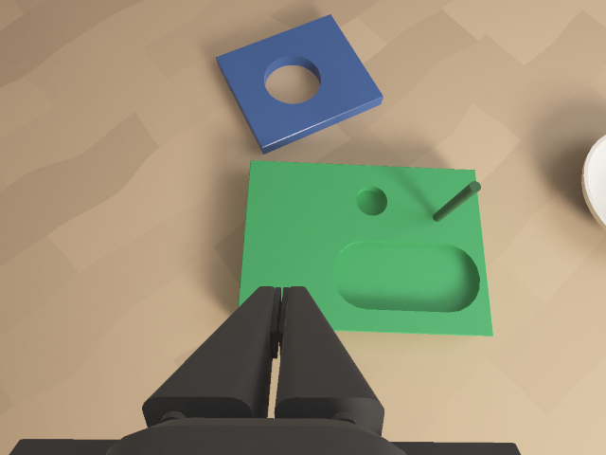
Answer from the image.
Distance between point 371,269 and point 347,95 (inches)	5.9
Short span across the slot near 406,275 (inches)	1.9
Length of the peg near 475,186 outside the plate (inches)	2.3
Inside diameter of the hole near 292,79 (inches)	1.9
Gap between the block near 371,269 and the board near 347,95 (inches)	0.6
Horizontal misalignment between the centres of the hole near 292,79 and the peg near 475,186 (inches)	6.5
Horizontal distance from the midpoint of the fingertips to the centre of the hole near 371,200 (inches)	4.0
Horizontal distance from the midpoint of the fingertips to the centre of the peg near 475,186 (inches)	5.1
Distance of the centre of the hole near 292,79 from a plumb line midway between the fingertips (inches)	7.7
